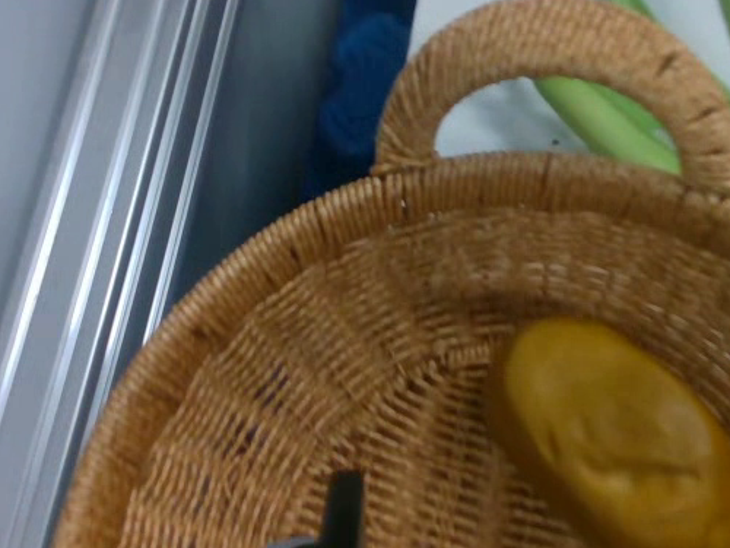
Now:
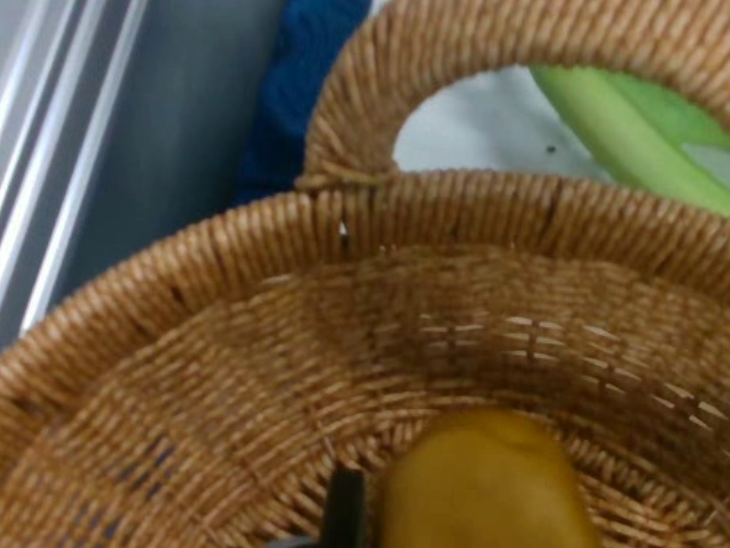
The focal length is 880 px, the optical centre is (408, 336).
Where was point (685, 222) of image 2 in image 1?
[634, 176]
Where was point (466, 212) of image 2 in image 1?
[487, 182]
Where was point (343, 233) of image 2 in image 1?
[403, 205]
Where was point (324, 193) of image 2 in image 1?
[390, 176]
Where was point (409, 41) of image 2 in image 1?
[440, 69]
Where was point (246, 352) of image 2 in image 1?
[337, 301]
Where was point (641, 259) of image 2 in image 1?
[610, 206]
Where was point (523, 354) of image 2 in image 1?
[539, 291]
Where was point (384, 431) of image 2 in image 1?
[441, 356]
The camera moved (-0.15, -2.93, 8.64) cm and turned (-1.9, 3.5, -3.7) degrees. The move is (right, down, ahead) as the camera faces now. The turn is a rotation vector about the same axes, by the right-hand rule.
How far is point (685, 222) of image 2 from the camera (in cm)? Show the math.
Match in image 1: (634, 176)
Lens distortion: small
Corrected for the turn = (634, 176) rotated by (1.9, -3.5, 3.7) degrees = (589, 161)
Shift in x = 589 - 685 = -96 px
Pixels from centre = 589 - 408 = 181 px
Depth = (focal length * move right - pixels from centre * move ahead) / shift = (880 * (-0.15) - 181 * 8.64) / (-96) = (-132 - 1563.84) / (-96) = -1695.84 / (-96) = 17.7 cm
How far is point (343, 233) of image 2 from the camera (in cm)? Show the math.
Match in image 1: (403, 205)
Lens distortion: small
Corrected for the turn = (403, 205) rotated by (1.9, -3.5, 3.7) degrees = (358, 173)
Shift in y = 173 - 233 = -60 px
Pixels from centre = 173 - 336 = -163 px
Depth = (focal length * move down - pixels from centre * move ahead) / shift = (880 * (-2.93) - (-163) * 8.64) / (-60) = (-2578.4 - (-1408.32)) / (-60) = -1170.08 / (-60) = 19.5 cm
